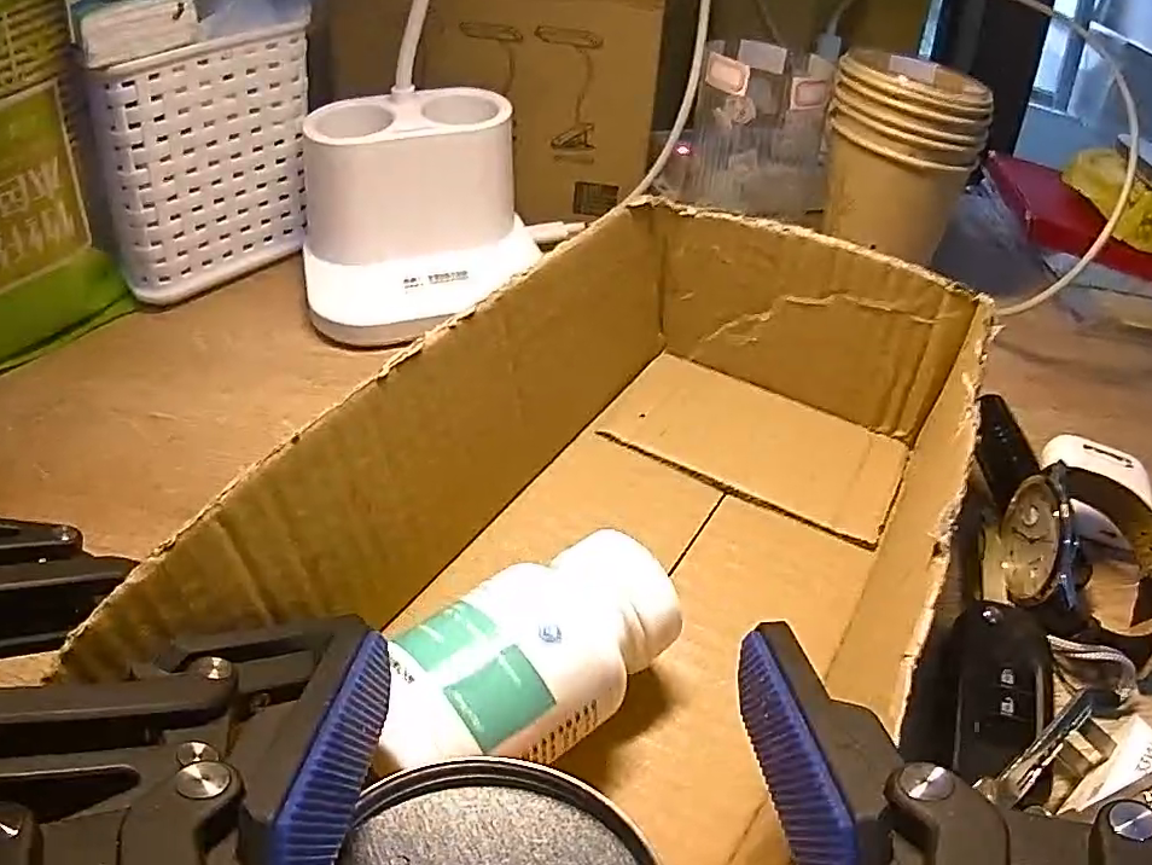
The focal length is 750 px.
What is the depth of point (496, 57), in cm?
31.1
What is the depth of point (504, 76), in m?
0.318
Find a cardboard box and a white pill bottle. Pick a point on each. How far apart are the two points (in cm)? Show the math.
Cardboard box: pixel (760, 399), depth ~ 27.1 cm
White pill bottle: pixel (525, 661), depth ~ 14.7 cm
Gap in the image plane ~ 10.0 cm
Depth gap = 27.1 - 14.7 = 12.4 cm
Straight-line distance = sqrt(gap in the image plane**2 + depth gap**2) = sqrt(10.0**2 + 12.4**2) = 15.9 cm
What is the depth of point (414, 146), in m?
0.284
